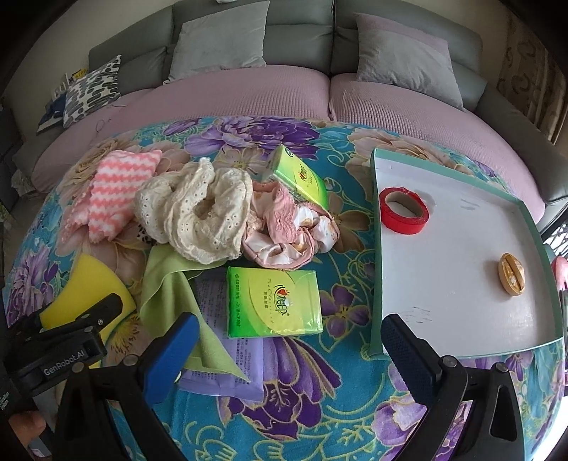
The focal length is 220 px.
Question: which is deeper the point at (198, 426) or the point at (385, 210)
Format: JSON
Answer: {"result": "point at (385, 210)"}

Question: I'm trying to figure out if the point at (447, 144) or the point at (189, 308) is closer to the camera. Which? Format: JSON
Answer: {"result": "point at (189, 308)"}

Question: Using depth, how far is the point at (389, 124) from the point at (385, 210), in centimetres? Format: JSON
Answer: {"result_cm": 29.9}

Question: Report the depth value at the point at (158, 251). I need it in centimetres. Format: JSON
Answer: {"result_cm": 15.6}

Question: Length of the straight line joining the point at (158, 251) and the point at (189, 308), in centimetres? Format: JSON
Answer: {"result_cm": 6.1}

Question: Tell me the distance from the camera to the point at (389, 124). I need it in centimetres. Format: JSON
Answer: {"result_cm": 35.9}

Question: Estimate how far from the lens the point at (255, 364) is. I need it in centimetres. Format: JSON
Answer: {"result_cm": 13.9}

